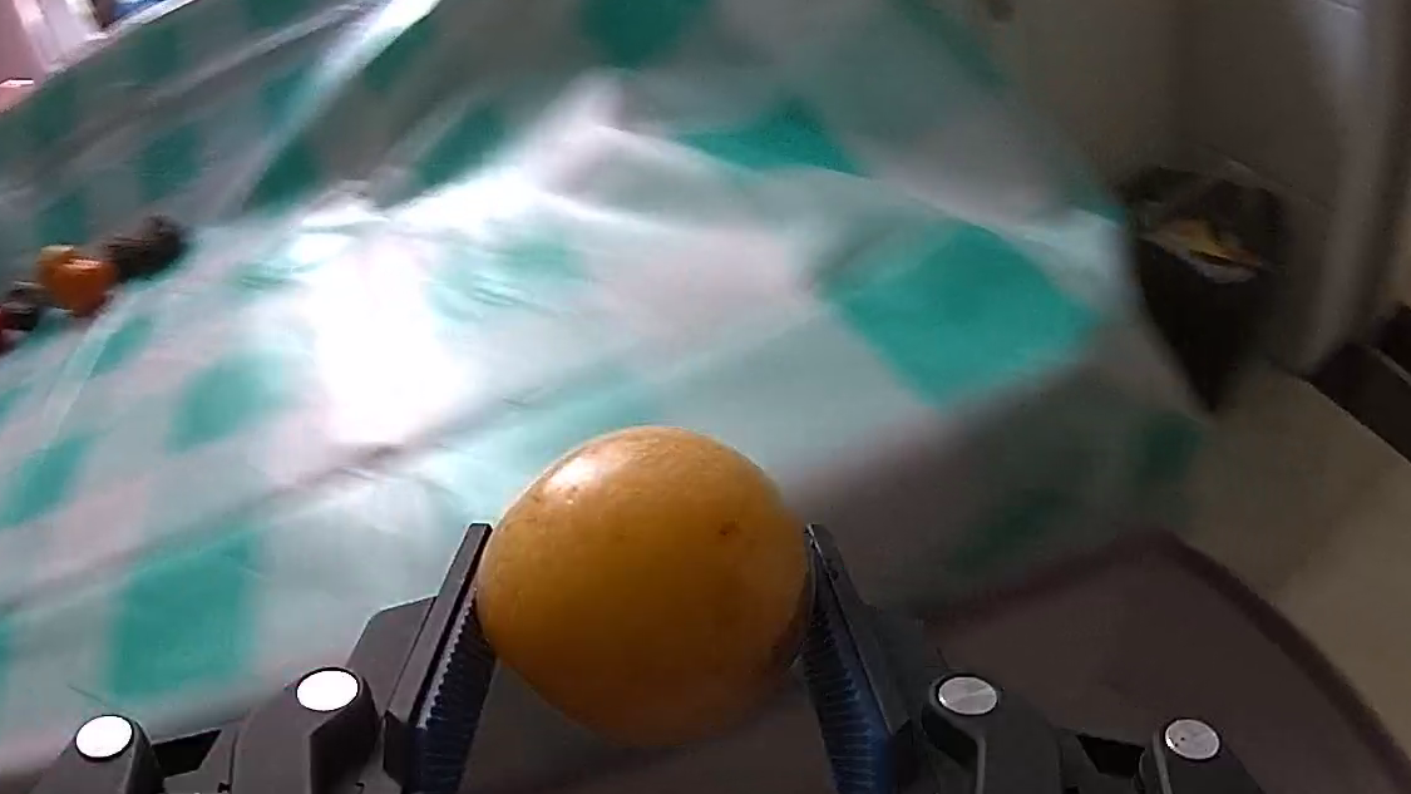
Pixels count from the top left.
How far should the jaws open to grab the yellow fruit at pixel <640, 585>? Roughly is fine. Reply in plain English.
I'd estimate 4 cm.

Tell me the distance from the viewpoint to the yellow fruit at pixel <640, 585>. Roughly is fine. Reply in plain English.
Looks like 9 cm.

